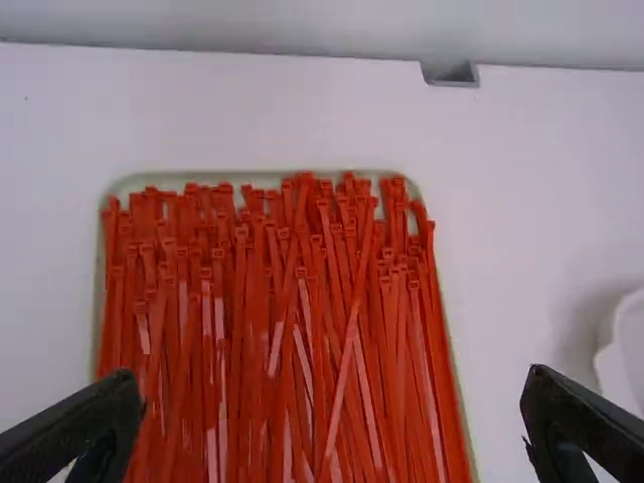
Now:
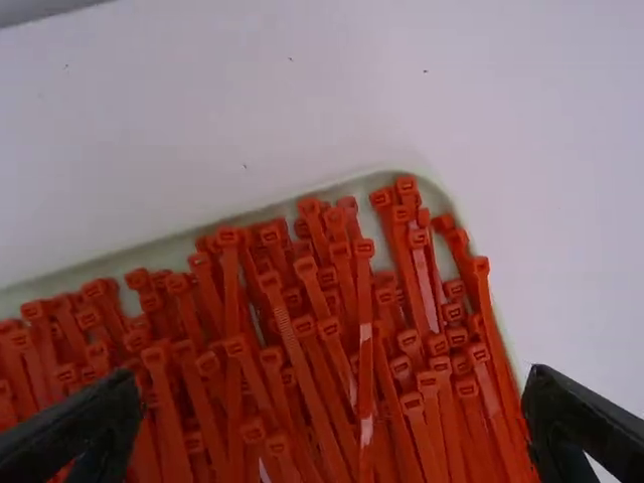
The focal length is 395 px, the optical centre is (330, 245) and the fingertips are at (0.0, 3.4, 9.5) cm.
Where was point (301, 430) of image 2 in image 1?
[324, 282]
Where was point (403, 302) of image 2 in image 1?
[387, 237]
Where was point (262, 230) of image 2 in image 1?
[321, 181]
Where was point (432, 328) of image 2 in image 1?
[401, 250]
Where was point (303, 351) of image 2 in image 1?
[333, 241]
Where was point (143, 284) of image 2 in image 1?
[249, 192]
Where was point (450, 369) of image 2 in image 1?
[407, 272]
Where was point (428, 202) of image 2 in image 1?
[408, 191]
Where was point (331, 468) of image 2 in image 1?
[336, 306]
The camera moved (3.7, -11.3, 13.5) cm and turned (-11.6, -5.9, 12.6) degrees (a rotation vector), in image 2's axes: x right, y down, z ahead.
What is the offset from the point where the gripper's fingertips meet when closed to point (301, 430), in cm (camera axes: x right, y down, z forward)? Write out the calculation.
Same point in image 1: (324, 282)
Lens distortion: small
With the camera's turn undone = (324, 282) rotated by (11.6, 5.9, -12.6) degrees = (364, 198)
Disparity in y = 198 - 430 = -232 px
Pixels from centre = 198 - 245 = -47 px
Depth = (focal length · move down - pixels from centre · move ahead) / disparity = (395 · (-11.3) - (-47) · 13.5) / (-232) = (-4463.5 - (-634.5)) / (-232) = -3829 / (-232) = 16.5 cm
Right of the camera = (x - centre x) · depth / focal length = (301 - 330) · 16.5 / 395 = -1.2 cm
Down from the camera = (y - centre y) · depth / focal length = (430 - 245) · 16.5 / 395 = 7.7 cm
From the fingertips = (right, down, depth) - fingertips = (-1.2, 7.7, 16.5) - (0.0, 3.4, 9.5) = (-1.2, 4.3, 7.0) cm
Would the fingertips close on that exact spot? no
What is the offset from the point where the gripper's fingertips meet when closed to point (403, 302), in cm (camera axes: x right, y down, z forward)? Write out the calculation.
Same point in image 1: (387, 237)
Lens distortion: small
With the camera's turn undone = (387, 237) rotated by (11.6, 5.9, -12.6) degrees = (419, 137)
Disparity in y = 137 - 302 = -165 px
Pixels from centre = 137 - 245 = -108 px
Depth = (focal length · move down - pixels from centre · move ahead) / disparity = (395 · (-11.3) - (-108) · 13.5) / (-165) = (-4463.5 - (-1458)) / (-165) = -3005.5 / (-165) = 18.2 cm
Right of the camera = (x - centre x) · depth / focal length = (403 - 330) · 18.2 / 395 = 3.4 cm
Down from the camera = (y - centre y) · depth / focal length = (302 - 245) · 18.2 / 395 = 2.6 cm
From the fingertips = (right, down, depth) - fingertips = (3.4, 2.6, 18.2) - (0.0, 3.4, 9.5) = (3.4, -0.8, 8.7) cm
Would the fingertips close on that exact spot? no
